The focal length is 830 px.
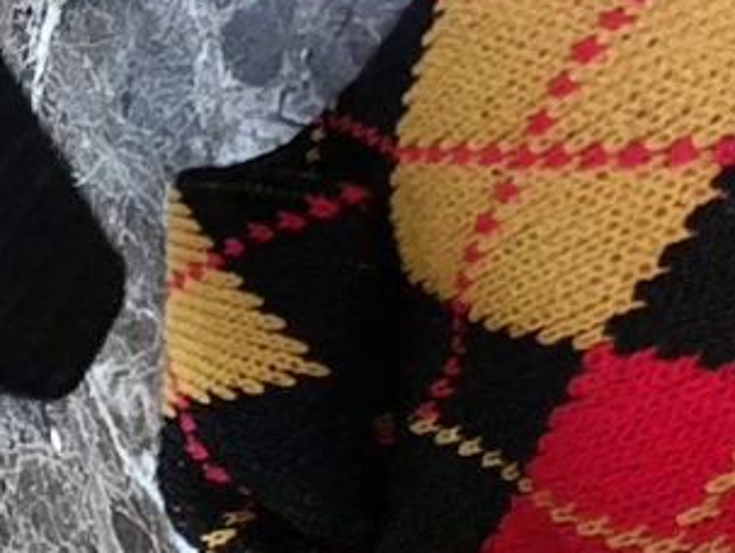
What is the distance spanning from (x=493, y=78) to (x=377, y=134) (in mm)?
18

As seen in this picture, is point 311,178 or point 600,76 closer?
point 600,76

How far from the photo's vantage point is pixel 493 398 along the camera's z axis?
0.079 meters

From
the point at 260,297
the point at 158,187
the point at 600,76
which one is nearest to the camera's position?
the point at 600,76

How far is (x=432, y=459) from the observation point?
8.6cm

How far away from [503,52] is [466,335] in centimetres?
2.7

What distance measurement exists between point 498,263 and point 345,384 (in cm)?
2.2

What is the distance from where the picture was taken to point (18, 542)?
0.164 m

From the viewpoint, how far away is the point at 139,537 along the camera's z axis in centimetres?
13.3

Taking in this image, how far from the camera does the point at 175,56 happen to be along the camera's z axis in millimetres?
138

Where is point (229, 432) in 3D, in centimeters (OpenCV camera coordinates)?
(-1.4, 1.7, 8.6)

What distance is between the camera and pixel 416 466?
0.289 feet

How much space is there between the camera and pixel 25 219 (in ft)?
0.218

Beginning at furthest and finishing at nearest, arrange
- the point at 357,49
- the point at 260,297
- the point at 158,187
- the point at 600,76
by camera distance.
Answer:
the point at 158,187 → the point at 357,49 → the point at 260,297 → the point at 600,76

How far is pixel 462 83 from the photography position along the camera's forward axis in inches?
2.93

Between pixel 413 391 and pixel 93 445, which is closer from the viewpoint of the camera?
pixel 413 391

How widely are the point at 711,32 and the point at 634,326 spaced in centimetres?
2.4

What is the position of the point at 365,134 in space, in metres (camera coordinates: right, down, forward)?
(0.000, -0.015, 0.088)

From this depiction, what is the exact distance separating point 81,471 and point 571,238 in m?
0.113

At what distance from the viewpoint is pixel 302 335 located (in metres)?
0.086

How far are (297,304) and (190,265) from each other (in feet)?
0.045

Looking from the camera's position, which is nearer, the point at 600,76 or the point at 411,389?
the point at 600,76

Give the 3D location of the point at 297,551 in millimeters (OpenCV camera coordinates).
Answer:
(-7, 31, 91)
